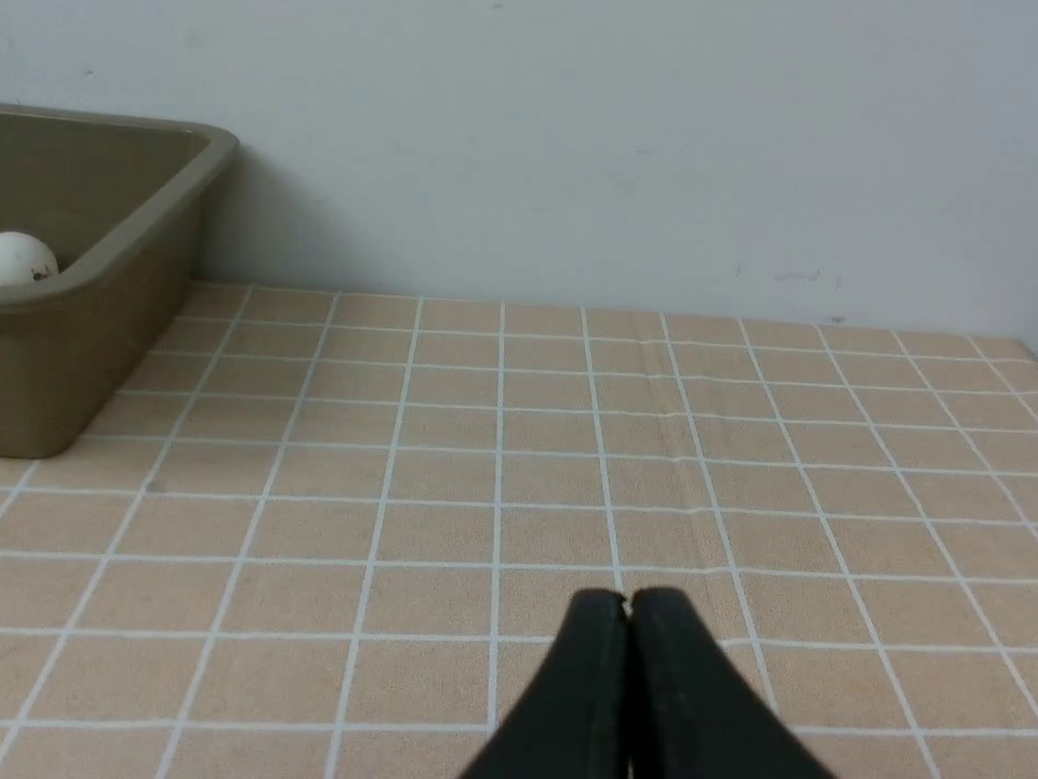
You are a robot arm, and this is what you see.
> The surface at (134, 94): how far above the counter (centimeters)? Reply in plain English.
Its height is 10.0 cm.
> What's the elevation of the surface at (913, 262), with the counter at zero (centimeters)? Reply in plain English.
Its height is 4.4 cm.
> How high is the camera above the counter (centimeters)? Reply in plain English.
The camera is at 25.5 cm.
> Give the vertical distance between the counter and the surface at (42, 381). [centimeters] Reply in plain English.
Its height is 4.3 cm.
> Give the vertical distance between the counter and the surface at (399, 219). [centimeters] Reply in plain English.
It's 4.4 cm up.
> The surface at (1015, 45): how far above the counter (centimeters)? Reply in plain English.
Its height is 17.1 cm.
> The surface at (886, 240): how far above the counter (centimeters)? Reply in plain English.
Its height is 5.7 cm.
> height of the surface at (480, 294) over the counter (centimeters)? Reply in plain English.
It's 0.0 cm up.
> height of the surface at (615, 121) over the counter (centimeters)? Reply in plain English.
Its height is 11.1 cm.
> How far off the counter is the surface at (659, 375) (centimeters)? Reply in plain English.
It's 0.0 cm up.
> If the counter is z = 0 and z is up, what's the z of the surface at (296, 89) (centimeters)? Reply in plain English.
Its height is 11.2 cm.
